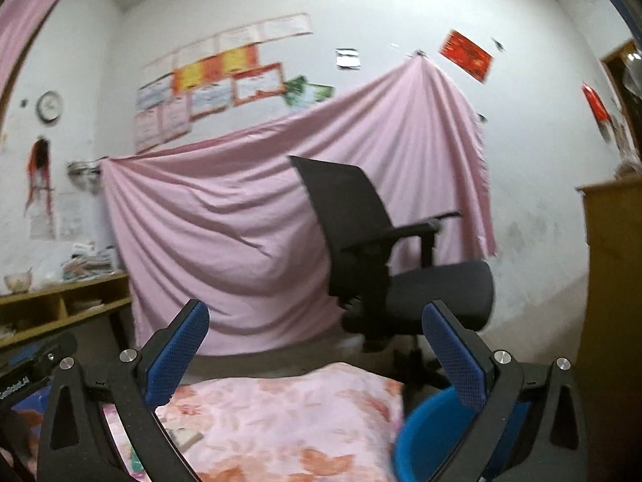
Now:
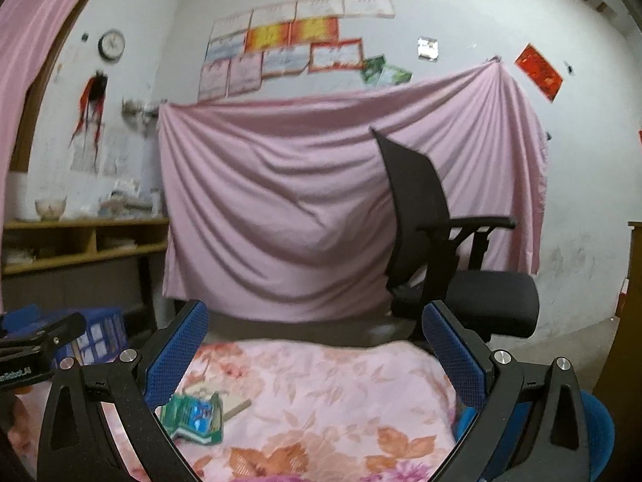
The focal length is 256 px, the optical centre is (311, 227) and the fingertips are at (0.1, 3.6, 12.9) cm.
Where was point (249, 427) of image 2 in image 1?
[201, 455]
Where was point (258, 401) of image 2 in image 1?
[209, 433]
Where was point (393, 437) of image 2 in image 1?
[314, 456]
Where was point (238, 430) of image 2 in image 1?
[193, 458]
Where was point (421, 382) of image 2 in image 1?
[345, 403]
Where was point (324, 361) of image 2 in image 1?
[261, 393]
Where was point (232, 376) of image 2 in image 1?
[187, 415]
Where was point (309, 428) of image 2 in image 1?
[248, 453]
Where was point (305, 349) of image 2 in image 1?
[246, 384]
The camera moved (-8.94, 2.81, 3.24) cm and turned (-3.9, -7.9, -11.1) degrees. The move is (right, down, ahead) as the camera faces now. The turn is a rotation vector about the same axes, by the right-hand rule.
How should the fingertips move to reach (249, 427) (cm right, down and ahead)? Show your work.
Match in image 1: (201, 455)
Lens distortion: too large to triangulate
Depth by eye ≈ 19.4 cm
Right of the camera ≈ -6.3 cm
Down from the camera ≈ 20.2 cm
Offset = (right, down, depth) - fingertips = (-6.3, 20.2, 19.4) - (0.1, 3.6, 12.9) = (-6.4, 16.6, 6.5) cm
Between the fingers? no
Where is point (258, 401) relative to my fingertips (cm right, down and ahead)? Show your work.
Match in image 1: (209, 433)
Lens distortion: too large to triangulate
Depth by eye ≈ 24.3 cm
Right of the camera ≈ -6.2 cm
Down from the camera ≈ 20.3 cm
Offset = (right, down, depth) - fingertips = (-6.2, 20.3, 24.3) - (0.1, 3.6, 12.9) = (-6.3, 16.7, 11.4) cm
Between the fingers? no
